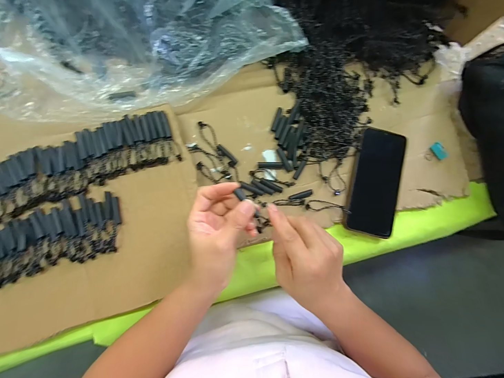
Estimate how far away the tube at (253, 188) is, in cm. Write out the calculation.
Edge pixels: (239, 182), (264, 194)
Actual size: about 4.1 cm
Apparent size = sqrt((264 - 239)^2 + (194 - 182)^2) = 28 px
Focal length: about 230 px
Distance from the camera = focal length * actual size / apparent size = 230 * 4.1 / 28 = 33.7 cm
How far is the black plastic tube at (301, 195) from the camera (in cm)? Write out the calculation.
Edge pixels: (288, 199), (313, 192)
Actual size: about 3.9 cm
Apparent size = sqrt((313 - 288)^2 + (199 - 192)^2) = 26 px
Distance from the camera = focal length * actual size / apparent size = 230 * 3.9 / 26 = 34.5 cm
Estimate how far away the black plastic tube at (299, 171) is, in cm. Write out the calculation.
Edge pixels: (305, 159), (294, 179)
Actual size: about 3.4 cm
Apparent size = sqrt((305 - 294)^2 + (179 - 159)^2) = 23 px
Distance from the camera = focal length * actual size / apparent size = 230 * 3.4 / 23 = 34.0 cm
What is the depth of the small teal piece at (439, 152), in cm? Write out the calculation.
Edge pixels: (433, 143), (444, 159)
Actual size: about 3.0 cm
Apparent size = sqrt((444 - 433)^2 + (159 - 143)^2) = 19 px
Distance from the camera = focal length * actual size / apparent size = 230 * 3.0 / 19 = 36.3 cm
